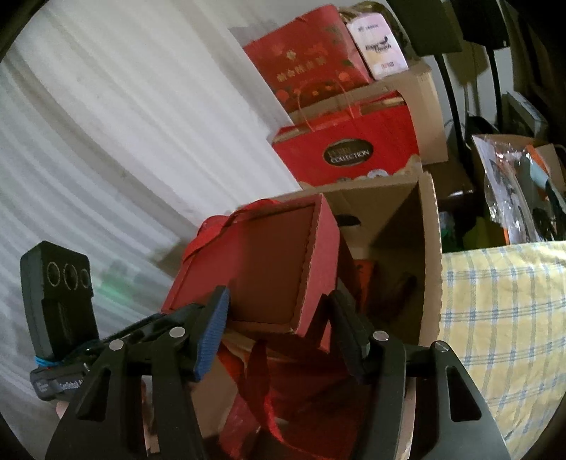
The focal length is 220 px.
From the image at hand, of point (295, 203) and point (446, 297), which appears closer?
point (295, 203)

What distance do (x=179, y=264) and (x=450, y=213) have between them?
28.14 inches

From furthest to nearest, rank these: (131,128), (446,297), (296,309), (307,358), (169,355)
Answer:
1. (131,128)
2. (446,297)
3. (307,358)
4. (296,309)
5. (169,355)

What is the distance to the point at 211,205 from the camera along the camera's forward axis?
289 millimetres

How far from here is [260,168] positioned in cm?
38.1

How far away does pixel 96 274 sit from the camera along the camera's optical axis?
267 millimetres

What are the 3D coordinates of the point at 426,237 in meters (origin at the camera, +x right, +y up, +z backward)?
(0.099, -0.002, -0.121)

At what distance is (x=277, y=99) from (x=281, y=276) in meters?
0.481

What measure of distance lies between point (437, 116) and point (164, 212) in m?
0.598

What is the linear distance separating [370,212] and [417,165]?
12.90 inches

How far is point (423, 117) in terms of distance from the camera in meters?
0.370

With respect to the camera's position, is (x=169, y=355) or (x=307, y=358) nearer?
(x=169, y=355)

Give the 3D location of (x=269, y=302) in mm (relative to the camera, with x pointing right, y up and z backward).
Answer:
(-4, -35, -108)

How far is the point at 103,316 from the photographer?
11.40 inches

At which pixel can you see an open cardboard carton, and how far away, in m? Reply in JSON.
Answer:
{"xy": [428, 248], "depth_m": 0.116}

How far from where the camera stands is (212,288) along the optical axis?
0.460 feet

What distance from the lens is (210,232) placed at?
0.576 ft

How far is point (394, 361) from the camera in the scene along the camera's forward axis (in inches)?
2.27
